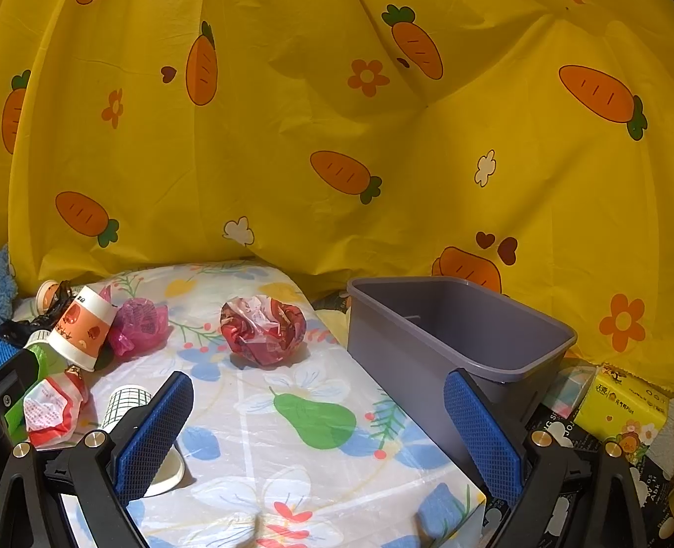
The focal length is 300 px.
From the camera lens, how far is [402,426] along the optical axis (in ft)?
0.824

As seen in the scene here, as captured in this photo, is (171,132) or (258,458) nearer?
(258,458)

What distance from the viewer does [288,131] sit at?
0.577 m

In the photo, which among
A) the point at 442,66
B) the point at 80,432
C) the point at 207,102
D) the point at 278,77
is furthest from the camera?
the point at 278,77

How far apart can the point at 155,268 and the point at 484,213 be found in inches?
25.08

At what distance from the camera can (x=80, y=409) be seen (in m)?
0.187

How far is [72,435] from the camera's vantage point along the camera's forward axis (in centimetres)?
17.4

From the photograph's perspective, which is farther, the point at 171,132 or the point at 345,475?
the point at 171,132

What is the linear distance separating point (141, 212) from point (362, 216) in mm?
468

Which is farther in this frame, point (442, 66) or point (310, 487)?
point (442, 66)

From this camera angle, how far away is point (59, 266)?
417mm

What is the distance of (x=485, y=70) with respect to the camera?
0.430m

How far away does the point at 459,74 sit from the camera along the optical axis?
470 millimetres

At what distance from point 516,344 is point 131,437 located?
0.445 meters

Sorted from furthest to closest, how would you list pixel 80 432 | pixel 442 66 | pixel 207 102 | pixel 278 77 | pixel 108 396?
pixel 278 77 > pixel 442 66 > pixel 207 102 > pixel 108 396 > pixel 80 432

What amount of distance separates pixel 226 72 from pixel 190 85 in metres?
0.101

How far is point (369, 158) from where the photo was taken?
24.70 inches

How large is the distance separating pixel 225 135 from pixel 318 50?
0.265 metres

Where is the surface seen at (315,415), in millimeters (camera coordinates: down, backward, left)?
(131, -262, 19)

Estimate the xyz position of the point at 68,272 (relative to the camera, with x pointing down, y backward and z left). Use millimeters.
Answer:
(-13, -436, 535)

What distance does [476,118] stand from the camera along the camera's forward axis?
49.2cm

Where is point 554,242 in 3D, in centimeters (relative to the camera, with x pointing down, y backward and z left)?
(-5.6, -40.8, -35.9)

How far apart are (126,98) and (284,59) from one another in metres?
0.324
